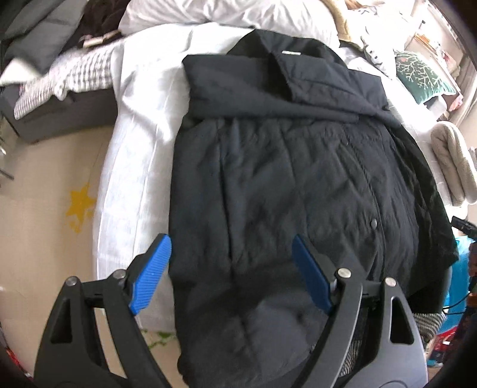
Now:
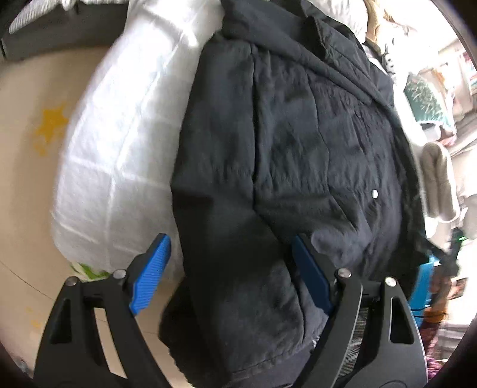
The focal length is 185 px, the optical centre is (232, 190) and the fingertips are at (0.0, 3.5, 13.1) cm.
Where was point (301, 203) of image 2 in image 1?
[275, 269]
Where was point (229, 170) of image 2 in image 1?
[207, 255]
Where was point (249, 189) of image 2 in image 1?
[226, 267]
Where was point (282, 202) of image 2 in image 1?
[257, 271]
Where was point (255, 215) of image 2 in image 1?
[230, 288]
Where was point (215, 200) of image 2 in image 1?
[199, 281]
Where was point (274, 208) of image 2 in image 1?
[248, 278]
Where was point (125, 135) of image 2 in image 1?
[134, 237]
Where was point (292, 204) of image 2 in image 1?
[266, 272]
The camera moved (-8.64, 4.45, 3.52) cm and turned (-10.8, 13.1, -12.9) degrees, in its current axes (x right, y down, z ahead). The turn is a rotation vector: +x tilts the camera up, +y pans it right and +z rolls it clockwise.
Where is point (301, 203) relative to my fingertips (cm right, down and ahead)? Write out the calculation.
Match in image 1: (275, 269)
Lens distortion: small
Without the rotation = (275, 269) rotated by (10.8, -13.1, 12.9) degrees = (217, 232)
Disparity in x = 217 - 301 = -84 px
Pixels from centre = 217 - 232 = -15 px
Depth = (focal length · move right - pixels from centre · move ahead) / disparity = (185 · (-8.64) - (-15) · 3.52) / (-84) = (-1598.4 - (-52.8)) / (-84) = -1545.6 / (-84) = 18.4 cm
Right of the camera ≈ 7.2 cm
Down from the camera ≈ 1.3 cm
From the fingertips = (right, down, depth) - fingertips = (7.2, 1.3, 18.4) - (0.0, 3.5, 13.1) = (7.2, -2.2, 5.3) cm
Is that point where the fingertips would close? no
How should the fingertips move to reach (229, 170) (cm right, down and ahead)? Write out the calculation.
Match in image 1: (207, 255)
Lens distortion: small
Without the rotation = (207, 255) rotated by (10.8, -13.1, 12.9) degrees = (154, 209)
Disparity in x = 154 - 229 = -75 px
Pixels from centre = 154 - 232 = -78 px
Depth = (focal length · move right - pixels from centre · move ahead) / disparity = (185 · (-8.64) - (-78) · 3.52) / (-75) = (-1598.4 - (-274.56)) / (-75) = -1323.84 / (-75) = 17.7 cm
Right of the camera = (x - centre x) · depth / focal length = (229 - 232) · 17.7 / 185 = -0.3 cm
Down from the camera = (y - centre y) · depth / focal length = (170 - 190) · 17.7 / 185 = -1.9 cm
From the fingertips = (right, down, depth) - fingertips = (-0.3, -1.9, 17.7) - (0.0, 3.5, 13.1) = (-0.3, -5.4, 4.6) cm
Is that point where the fingertips would close? no
